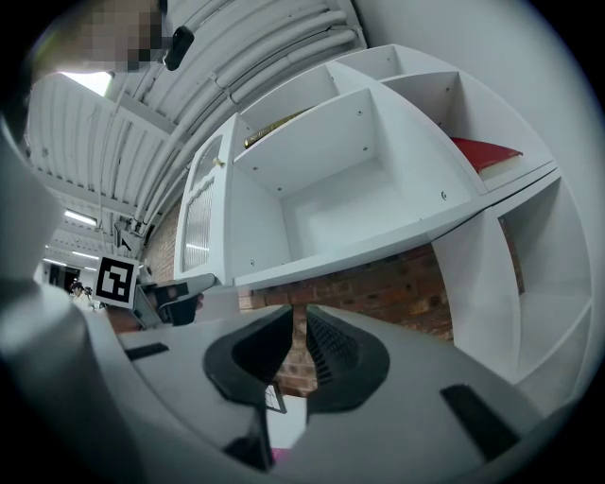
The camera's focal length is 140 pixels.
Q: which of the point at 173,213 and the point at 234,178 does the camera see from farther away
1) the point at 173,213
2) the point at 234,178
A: 1
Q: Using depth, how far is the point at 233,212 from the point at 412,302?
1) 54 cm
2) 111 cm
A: 1
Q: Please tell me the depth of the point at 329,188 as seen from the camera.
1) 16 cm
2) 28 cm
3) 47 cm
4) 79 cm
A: 3
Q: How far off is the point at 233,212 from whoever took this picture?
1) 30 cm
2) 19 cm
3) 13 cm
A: 1
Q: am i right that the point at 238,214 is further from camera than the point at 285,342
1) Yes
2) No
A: 1
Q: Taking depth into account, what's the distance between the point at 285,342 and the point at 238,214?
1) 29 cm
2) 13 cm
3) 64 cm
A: 1
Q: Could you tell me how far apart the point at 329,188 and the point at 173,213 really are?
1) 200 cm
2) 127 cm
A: 1
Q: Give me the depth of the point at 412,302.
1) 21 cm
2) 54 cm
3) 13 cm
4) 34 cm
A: 4
